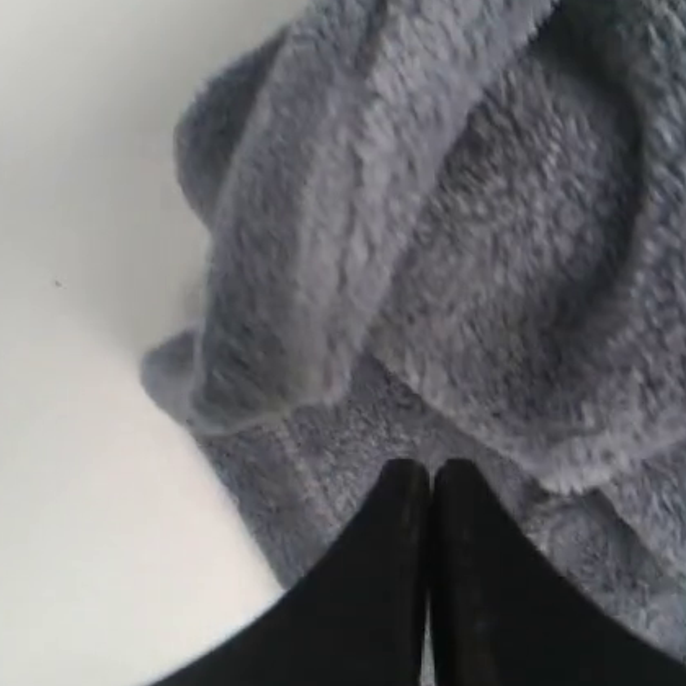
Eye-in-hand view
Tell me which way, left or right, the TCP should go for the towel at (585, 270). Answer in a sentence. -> With respect to the fingers, the towel at (585, 270) is located on the right.
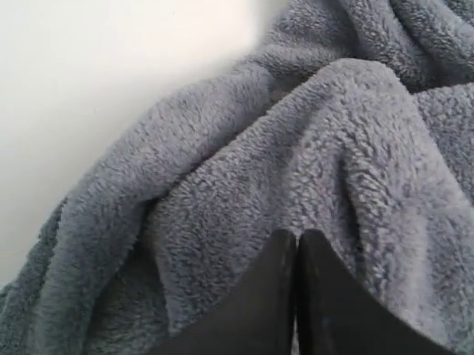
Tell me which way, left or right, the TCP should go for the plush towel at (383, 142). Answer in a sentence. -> With respect to the fingers, the plush towel at (383, 142) is located on the right.
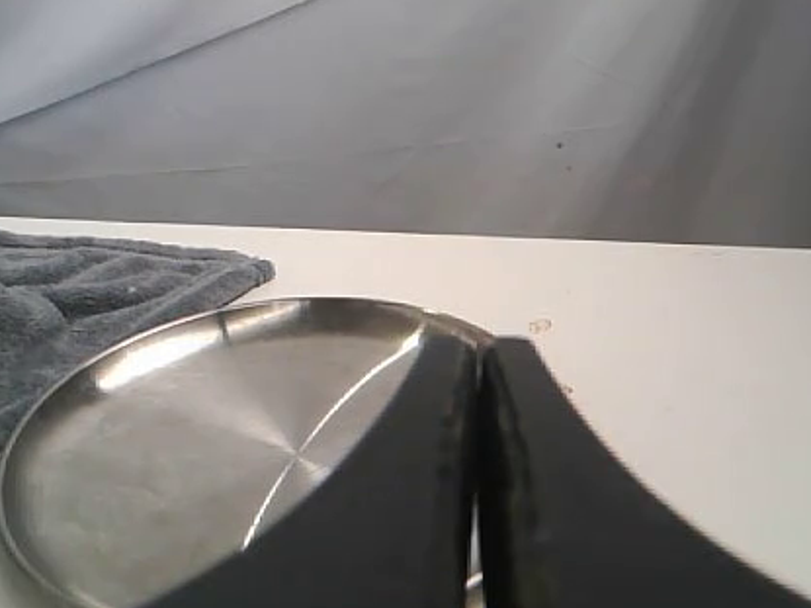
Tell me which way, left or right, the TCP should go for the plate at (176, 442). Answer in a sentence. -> With respect to the fingers, the plate at (176, 442) is located on the left.
